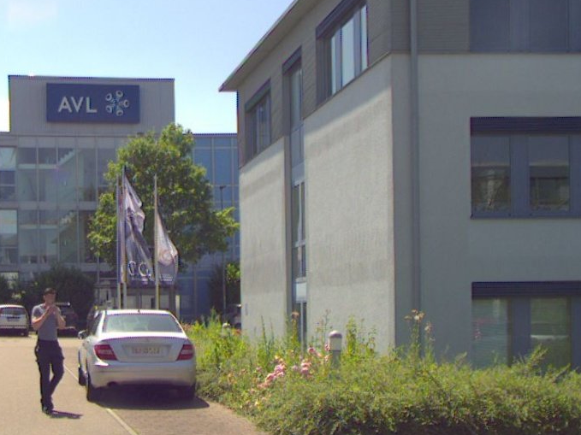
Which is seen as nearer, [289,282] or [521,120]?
[521,120]

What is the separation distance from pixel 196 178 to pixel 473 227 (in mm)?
26912

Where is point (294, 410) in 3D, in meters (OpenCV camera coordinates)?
(0.05, 2.03, 9.44)

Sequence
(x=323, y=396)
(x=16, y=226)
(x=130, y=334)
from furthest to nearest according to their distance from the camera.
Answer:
(x=16, y=226) > (x=130, y=334) > (x=323, y=396)

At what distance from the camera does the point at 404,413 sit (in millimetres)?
9043

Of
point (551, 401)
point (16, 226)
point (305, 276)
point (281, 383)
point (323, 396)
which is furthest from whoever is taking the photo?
point (16, 226)

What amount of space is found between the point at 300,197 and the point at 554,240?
8195 millimetres

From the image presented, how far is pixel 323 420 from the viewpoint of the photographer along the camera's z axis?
9.19m

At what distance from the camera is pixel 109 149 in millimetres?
52245

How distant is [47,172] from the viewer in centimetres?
5144

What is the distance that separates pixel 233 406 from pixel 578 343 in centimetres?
916

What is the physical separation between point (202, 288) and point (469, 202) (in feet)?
115

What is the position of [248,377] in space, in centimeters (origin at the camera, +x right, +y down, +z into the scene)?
(-59, 222, 1238)

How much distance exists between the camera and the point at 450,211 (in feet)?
59.7

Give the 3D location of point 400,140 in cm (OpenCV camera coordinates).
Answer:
(203, -142, 1805)

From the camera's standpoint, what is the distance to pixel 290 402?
9348 mm

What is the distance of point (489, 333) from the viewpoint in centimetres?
1844

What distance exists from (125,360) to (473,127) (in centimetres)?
918

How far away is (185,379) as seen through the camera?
41.9 ft

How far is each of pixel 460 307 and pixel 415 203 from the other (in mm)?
2190

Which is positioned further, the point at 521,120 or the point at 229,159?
the point at 229,159

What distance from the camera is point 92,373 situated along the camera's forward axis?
1288 centimetres
